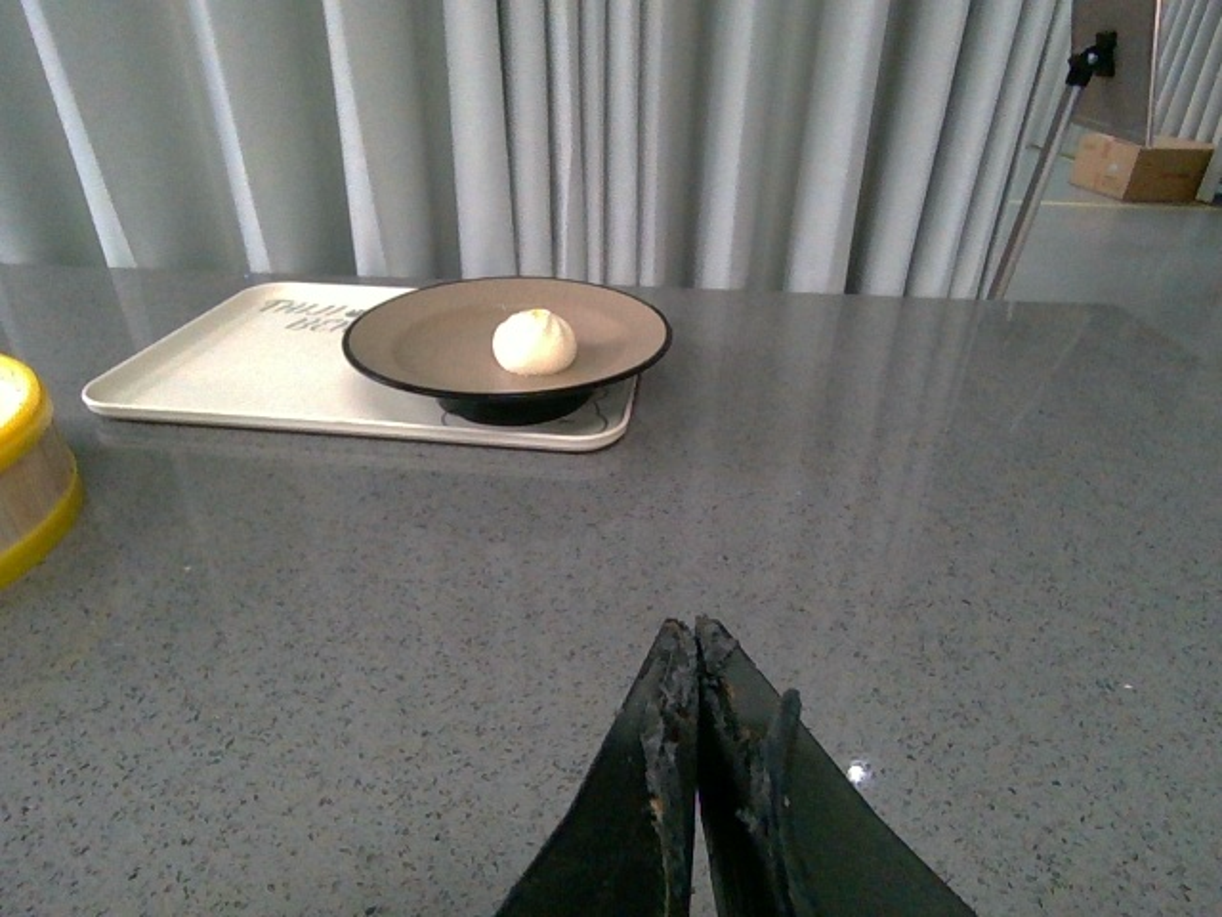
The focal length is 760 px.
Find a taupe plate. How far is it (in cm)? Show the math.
Pixel: (422, 342)
Edges: (344, 341), (669, 341)
Size in pixels = 669 - 344 = 325 px
Physical size ≈ 22.0 cm
Distance from the camera = focal length * physical size / size in pixels = 760 * 22.0 / 325 = 51.4 cm
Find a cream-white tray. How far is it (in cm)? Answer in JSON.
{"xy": [260, 362], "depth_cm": 58.6}
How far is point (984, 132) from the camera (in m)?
0.69
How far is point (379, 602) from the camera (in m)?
0.35
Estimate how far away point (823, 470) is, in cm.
46.5
